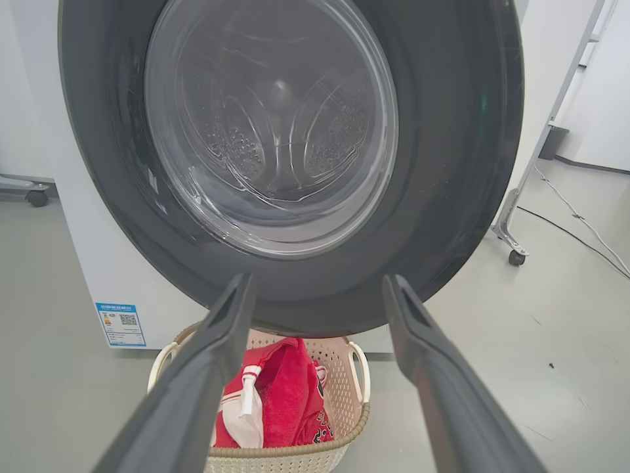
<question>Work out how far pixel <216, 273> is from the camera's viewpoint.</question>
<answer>40.0 centimeters</answer>
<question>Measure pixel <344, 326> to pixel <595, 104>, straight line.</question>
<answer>310.2 centimeters</answer>
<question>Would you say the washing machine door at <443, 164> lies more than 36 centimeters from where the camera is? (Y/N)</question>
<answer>N</answer>
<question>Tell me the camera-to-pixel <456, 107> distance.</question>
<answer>24.4 centimeters</answer>
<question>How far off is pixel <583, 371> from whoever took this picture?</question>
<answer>66.7 centimeters</answer>
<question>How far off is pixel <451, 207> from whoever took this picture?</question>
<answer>26.7 centimeters</answer>
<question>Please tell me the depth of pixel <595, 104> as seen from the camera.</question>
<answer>233.4 centimeters</answer>
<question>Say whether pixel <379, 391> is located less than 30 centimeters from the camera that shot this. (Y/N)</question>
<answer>N</answer>
